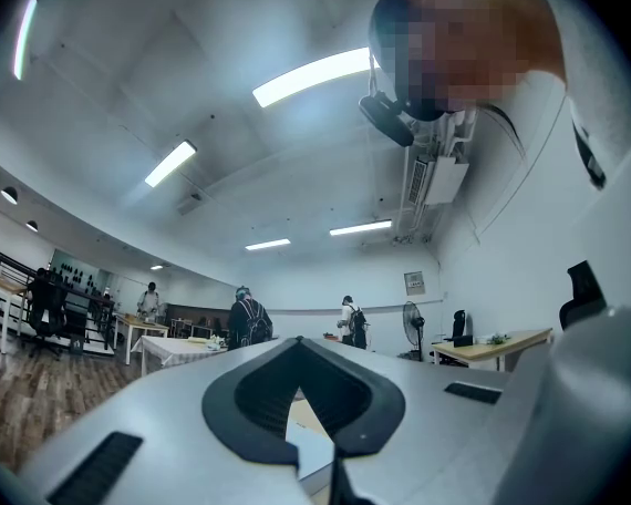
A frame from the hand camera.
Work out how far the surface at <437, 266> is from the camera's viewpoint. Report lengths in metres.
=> 3.912 m, roughly.
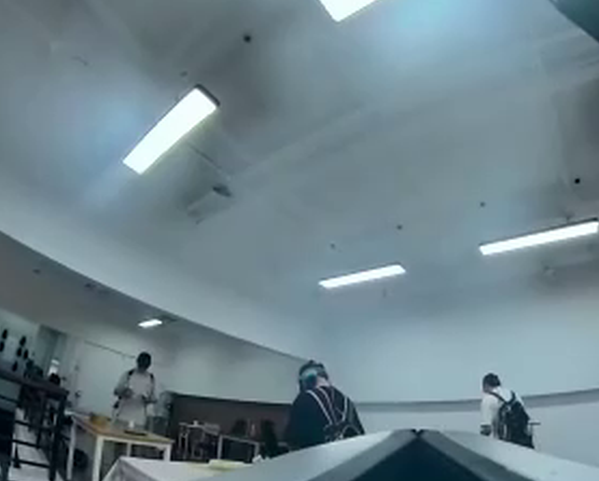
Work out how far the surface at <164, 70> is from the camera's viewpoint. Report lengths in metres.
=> 3.014 m, roughly.
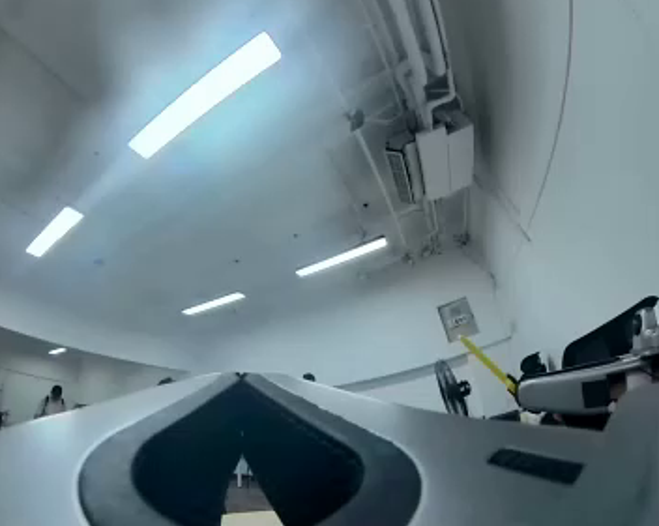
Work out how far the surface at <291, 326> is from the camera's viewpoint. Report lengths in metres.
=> 5.269 m, roughly.
